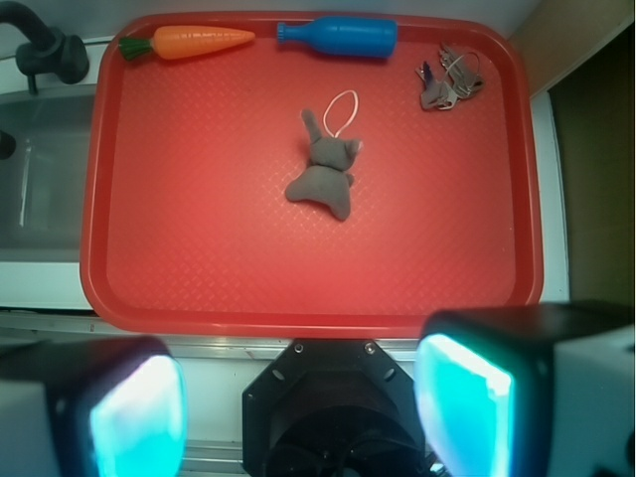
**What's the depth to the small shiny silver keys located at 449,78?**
31.5 cm.

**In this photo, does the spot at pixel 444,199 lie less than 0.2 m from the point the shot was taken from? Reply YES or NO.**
NO.

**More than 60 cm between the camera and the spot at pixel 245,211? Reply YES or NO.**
NO.

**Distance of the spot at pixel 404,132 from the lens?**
30.9 cm.

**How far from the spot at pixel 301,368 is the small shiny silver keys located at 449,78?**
30.7 cm.

